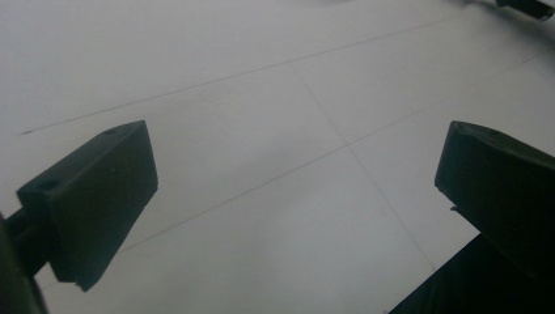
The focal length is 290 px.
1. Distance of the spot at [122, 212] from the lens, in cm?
7.2 centimetres.
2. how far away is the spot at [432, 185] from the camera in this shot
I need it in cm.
22.9 centimetres.
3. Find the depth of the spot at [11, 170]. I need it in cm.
16.1 centimetres.
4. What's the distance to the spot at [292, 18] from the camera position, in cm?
28.3 centimetres.
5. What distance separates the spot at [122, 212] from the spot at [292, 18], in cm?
26.6 centimetres.
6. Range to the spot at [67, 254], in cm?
5.6 centimetres.
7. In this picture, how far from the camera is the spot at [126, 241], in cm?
15.9 centimetres.
